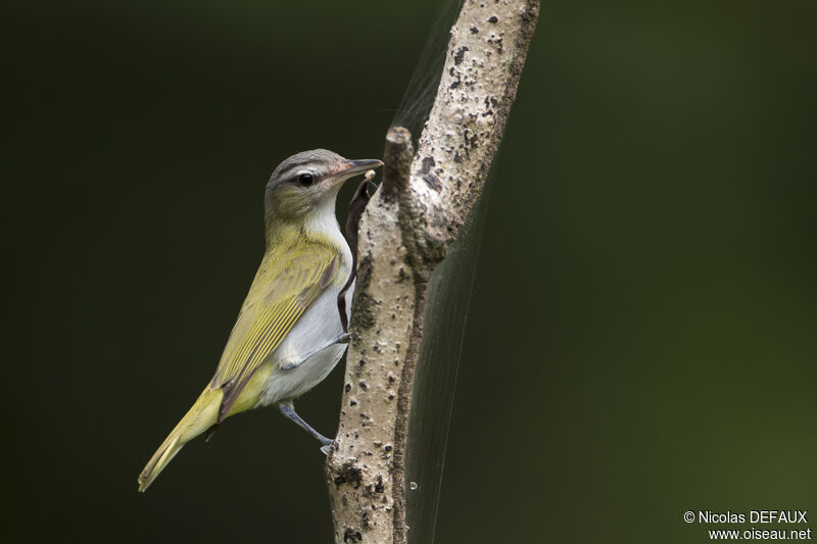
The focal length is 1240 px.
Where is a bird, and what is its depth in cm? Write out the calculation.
Location: (282, 305)
Edges: (144, 489), (343, 158)
Size in pixels = sqrt((343 - 144)^2 + (489 - 158)^2) = 386 px
Real size: about 12.2 cm
Depth = focal length * real size / size in pixels = 1240 * 12.2 / 386 = 39.2 cm
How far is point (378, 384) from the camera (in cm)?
28.9
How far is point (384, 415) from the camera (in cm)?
29.2
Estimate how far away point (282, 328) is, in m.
0.388
